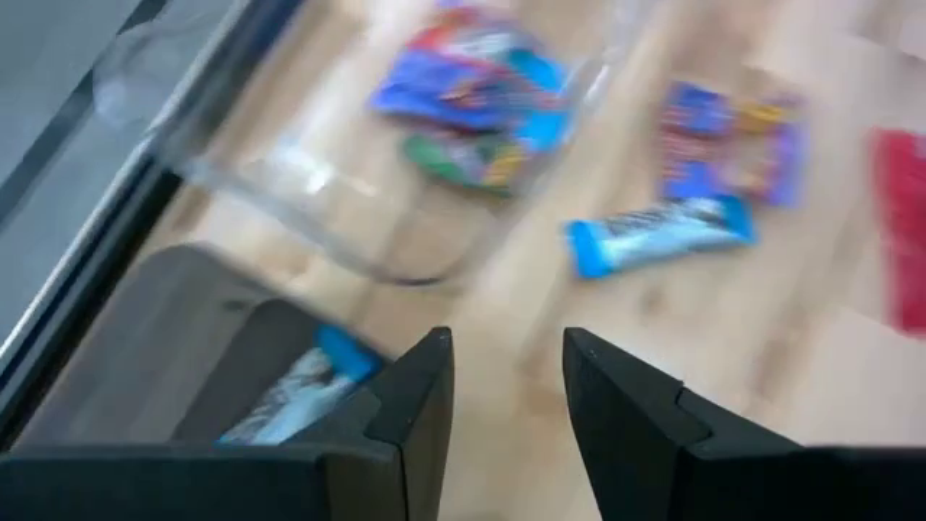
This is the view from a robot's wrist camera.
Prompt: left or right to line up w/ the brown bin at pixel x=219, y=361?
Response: left

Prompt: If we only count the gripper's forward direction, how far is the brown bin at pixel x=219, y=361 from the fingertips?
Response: 5 in

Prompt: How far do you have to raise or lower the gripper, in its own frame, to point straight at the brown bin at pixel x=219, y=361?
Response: 3 in down

